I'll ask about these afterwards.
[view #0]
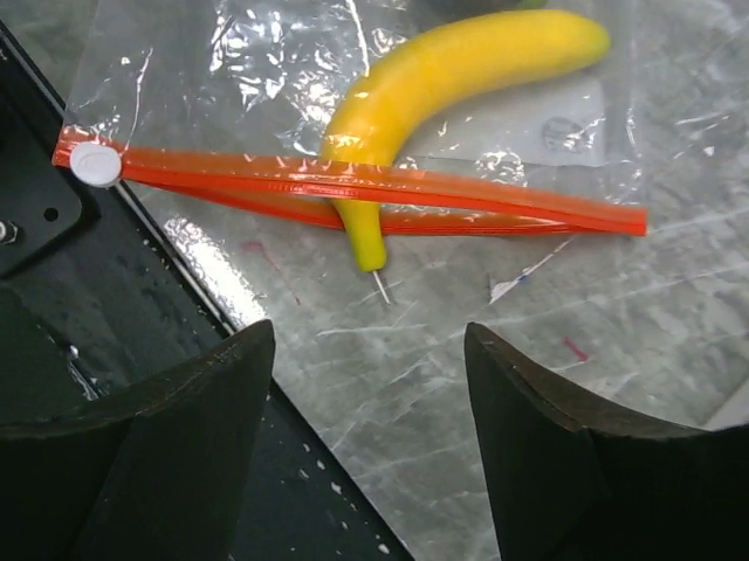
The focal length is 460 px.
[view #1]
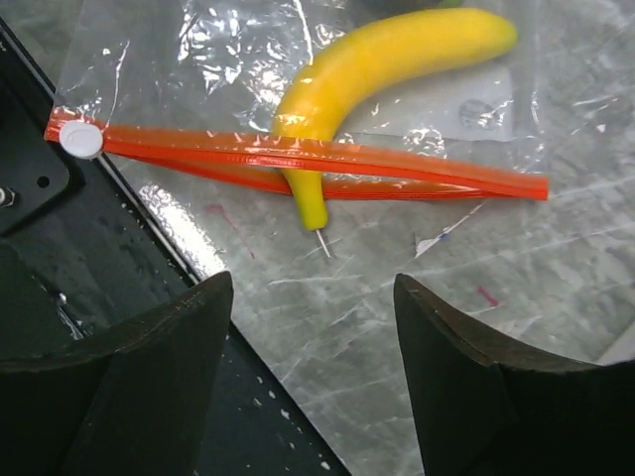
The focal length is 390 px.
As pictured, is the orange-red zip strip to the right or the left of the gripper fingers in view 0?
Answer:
right
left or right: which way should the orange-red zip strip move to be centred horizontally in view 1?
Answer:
left
